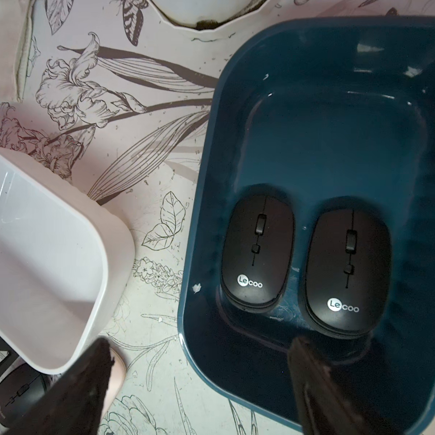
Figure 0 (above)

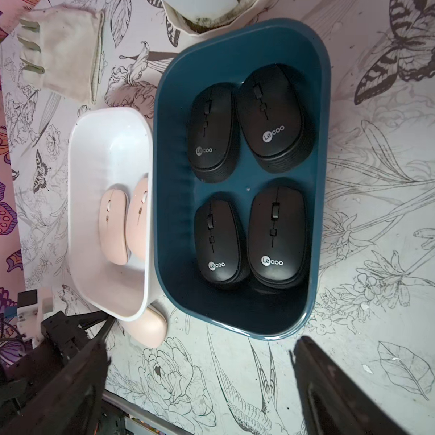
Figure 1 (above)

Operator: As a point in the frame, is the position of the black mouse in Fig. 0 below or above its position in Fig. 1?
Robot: below
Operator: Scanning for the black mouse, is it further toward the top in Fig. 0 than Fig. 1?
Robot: no
